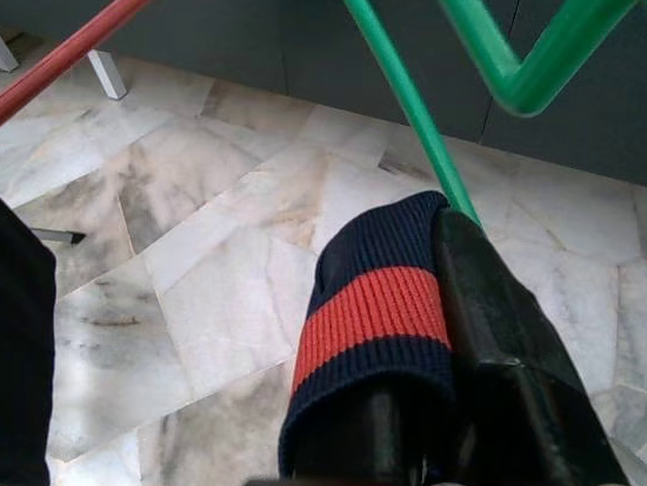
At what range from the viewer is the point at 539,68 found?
0.08m

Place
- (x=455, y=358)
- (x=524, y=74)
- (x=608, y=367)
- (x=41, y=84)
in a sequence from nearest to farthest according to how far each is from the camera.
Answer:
(x=455, y=358)
(x=524, y=74)
(x=41, y=84)
(x=608, y=367)

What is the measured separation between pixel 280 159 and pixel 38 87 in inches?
38.74

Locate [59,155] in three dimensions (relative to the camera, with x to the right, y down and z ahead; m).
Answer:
(-0.655, -0.216, 1.196)

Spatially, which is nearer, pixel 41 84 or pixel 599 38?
pixel 599 38

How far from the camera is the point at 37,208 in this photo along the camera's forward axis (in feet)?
3.55

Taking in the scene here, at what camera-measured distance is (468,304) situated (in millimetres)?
62

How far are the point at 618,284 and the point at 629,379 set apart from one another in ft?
0.65

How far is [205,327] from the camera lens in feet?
2.85

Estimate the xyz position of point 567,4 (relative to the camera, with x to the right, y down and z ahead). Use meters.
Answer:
(0.040, -0.039, 0.076)

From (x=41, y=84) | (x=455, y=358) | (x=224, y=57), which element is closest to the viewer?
(x=455, y=358)

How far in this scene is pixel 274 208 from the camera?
1046mm

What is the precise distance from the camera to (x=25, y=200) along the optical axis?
110.0 centimetres

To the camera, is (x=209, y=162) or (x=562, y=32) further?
(x=209, y=162)

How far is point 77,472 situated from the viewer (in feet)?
2.39

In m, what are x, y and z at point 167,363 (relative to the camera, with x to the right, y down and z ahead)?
(-0.273, 0.210, 0.833)

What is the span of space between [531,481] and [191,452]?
76.9 centimetres

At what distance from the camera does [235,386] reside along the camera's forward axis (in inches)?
31.38

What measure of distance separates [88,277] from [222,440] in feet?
1.49

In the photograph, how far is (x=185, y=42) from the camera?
37.62 inches

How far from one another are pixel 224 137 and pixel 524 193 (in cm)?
74.5

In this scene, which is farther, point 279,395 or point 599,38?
point 279,395

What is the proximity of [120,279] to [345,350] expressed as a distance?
0.98 m
